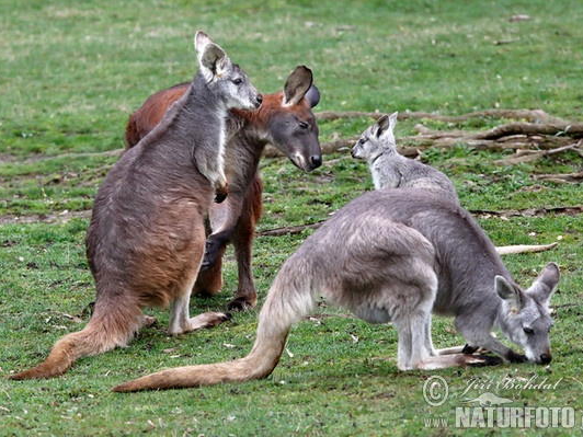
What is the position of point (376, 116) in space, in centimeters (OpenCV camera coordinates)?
(120, -144, 3002)

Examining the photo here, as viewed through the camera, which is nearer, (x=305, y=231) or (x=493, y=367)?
(x=493, y=367)

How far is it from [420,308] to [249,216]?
236 inches

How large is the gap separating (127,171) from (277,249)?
4.83 meters

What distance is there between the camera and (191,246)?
16.3 metres

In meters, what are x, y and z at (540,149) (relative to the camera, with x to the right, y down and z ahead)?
(3.00, -0.83, 25.62)

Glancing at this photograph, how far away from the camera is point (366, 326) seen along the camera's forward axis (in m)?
16.1

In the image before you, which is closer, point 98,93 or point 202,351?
point 202,351

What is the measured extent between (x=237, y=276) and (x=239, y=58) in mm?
18871

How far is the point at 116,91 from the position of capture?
3615 cm

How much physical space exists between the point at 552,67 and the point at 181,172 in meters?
19.4

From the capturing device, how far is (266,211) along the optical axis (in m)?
23.7

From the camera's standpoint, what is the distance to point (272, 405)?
40.5 ft

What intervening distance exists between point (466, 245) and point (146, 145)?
436 cm

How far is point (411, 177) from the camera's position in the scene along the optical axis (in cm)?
1880

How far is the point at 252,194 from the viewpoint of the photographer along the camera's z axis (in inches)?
739

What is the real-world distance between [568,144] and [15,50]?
1828 cm

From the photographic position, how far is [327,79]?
3566cm

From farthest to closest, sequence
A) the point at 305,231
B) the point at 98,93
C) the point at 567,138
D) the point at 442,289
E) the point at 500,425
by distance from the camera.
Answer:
1. the point at 98,93
2. the point at 567,138
3. the point at 305,231
4. the point at 442,289
5. the point at 500,425

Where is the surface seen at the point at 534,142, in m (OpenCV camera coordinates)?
(2.94, -0.92, 25.79)

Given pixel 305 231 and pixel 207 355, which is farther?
pixel 305 231

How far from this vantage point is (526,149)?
25.6 m

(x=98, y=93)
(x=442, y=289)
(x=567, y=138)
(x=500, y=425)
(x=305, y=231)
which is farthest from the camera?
(x=98, y=93)
